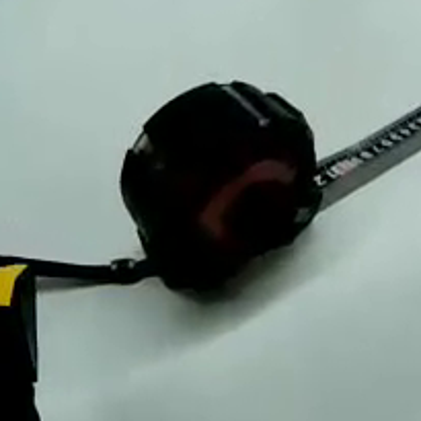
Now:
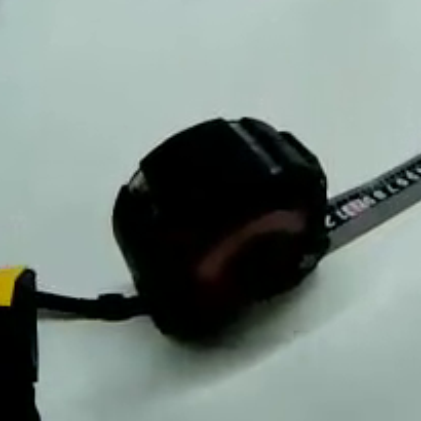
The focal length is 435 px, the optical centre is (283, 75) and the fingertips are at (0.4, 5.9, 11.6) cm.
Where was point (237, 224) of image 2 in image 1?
[234, 173]
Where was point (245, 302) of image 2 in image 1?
[244, 258]
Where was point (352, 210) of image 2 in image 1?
[341, 170]
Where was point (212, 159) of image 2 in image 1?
[207, 116]
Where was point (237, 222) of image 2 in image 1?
[233, 172]
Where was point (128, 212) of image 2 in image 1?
[134, 174]
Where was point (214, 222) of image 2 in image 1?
[212, 173]
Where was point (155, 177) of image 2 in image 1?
[157, 137]
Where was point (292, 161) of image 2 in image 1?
[280, 115]
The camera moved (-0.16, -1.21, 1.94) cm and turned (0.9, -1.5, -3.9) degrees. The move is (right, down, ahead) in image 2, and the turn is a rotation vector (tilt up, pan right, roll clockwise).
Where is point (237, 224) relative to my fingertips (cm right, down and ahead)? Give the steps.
Match in image 1: (234, 173)
Lens distortion: too large to triangulate
Depth by eye ≈ 13.5 cm
Right of the camera ≈ -1.5 cm
Down from the camera ≈ 4.8 cm
From the fingertips = (right, down, depth) - fingertips = (-1.5, 4.8, 13.5) - (0.4, 5.9, 11.6) = (-1.9, -1.1, 1.9) cm
Would the fingertips close on that exact spot? no
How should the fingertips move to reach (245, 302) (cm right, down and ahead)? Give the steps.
Match in image 1: (244, 258)
Lens distortion: too large to triangulate
Depth by eye ≈ 16.5 cm
Right of the camera ≈ -1.6 cm
Down from the camera ≈ 9.6 cm
From the fingertips = (right, down, depth) - fingertips = (-1.6, 9.6, 16.5) - (0.4, 5.9, 11.6) = (-2.0, 3.7, 4.9) cm
Would the fingertips close on that exact spot? no
